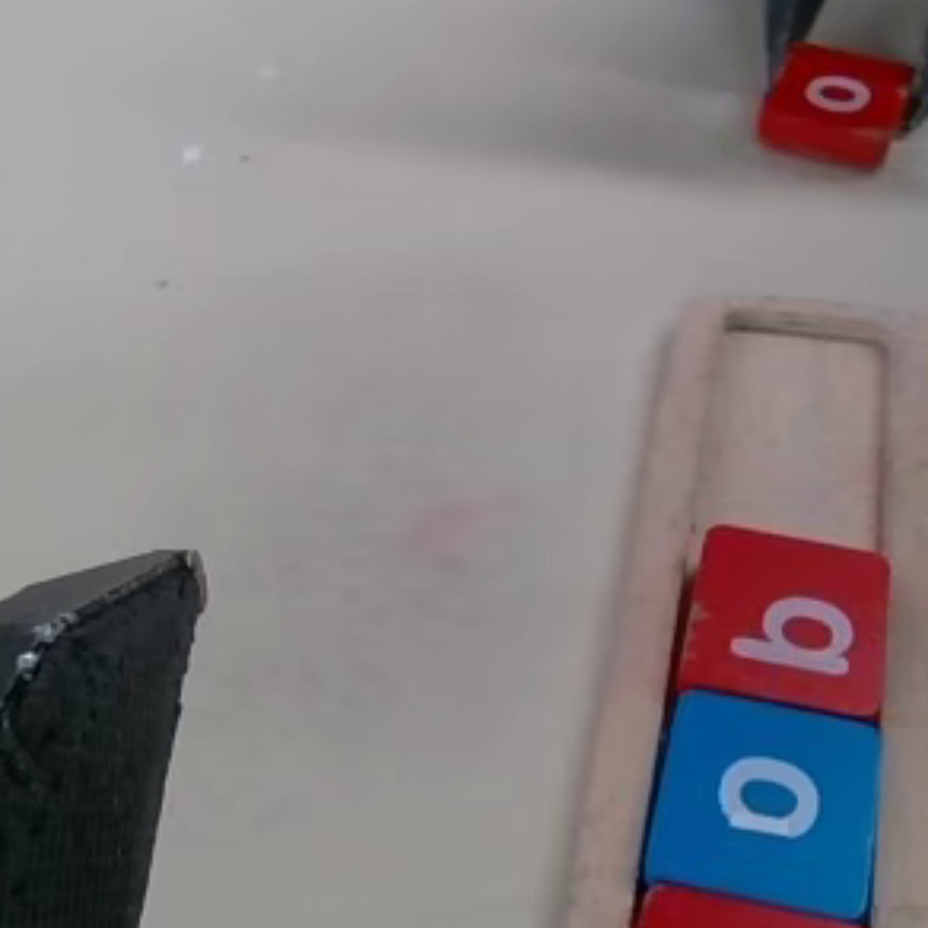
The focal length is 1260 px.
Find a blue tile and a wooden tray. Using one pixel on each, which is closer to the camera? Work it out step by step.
Blue tile: pixel (767, 786), depth ≈ 18.1 cm
Wooden tray: pixel (818, 421), depth ≈ 22.9 cm
Comparison: 18.1 < 22.9
Closer: blue tile
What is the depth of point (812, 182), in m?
0.272
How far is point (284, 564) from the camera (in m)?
0.211
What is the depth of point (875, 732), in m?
0.186
